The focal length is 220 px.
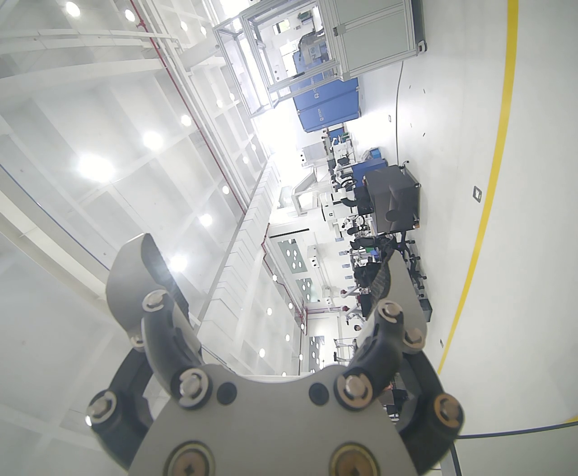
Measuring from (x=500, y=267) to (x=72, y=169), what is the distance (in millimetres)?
4799

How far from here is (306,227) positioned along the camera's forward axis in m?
6.54

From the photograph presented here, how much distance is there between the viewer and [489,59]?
102.9 centimetres

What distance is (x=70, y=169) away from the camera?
2.85m

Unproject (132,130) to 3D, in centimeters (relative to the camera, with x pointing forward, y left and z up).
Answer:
(404.6, 282.9, 213.9)

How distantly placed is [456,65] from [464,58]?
10.2cm

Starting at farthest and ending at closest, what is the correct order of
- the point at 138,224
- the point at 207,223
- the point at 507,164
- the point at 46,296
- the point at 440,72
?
1. the point at 207,223
2. the point at 138,224
3. the point at 46,296
4. the point at 440,72
5. the point at 507,164

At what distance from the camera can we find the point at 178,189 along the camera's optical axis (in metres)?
4.87

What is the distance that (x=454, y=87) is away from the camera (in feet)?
4.73

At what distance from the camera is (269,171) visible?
7.73 metres

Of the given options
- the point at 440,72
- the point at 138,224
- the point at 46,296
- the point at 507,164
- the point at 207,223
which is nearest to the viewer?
the point at 507,164

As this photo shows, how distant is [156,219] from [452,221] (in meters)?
4.67

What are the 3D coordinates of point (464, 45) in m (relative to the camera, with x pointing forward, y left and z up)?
(1.189, -1.160, 1.212)

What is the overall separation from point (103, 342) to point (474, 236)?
4.59m

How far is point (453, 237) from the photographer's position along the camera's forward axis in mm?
2073

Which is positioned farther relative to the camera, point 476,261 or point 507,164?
point 476,261

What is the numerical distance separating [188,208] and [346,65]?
14.198 feet

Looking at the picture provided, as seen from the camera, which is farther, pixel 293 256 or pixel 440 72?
pixel 293 256

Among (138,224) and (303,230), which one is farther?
(303,230)

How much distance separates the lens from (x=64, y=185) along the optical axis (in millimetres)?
2714

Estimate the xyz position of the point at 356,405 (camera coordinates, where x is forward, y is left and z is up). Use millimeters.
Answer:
(65, -25, -51)

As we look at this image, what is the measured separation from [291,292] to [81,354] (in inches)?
234.36

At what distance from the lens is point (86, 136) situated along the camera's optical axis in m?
3.23
